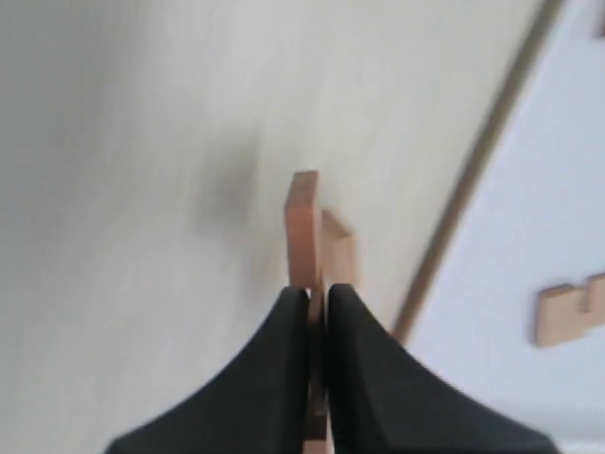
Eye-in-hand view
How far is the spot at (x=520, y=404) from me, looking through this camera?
22.9 centimetres
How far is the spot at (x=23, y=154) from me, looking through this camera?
13.0 centimetres
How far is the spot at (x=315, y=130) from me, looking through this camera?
15.3 centimetres
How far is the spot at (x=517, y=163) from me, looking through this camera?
18.0 centimetres
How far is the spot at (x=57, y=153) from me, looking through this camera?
13.3 centimetres
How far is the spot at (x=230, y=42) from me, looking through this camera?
13.5 centimetres
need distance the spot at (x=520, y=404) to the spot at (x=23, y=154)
22.4 centimetres
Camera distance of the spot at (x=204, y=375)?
17.3 centimetres
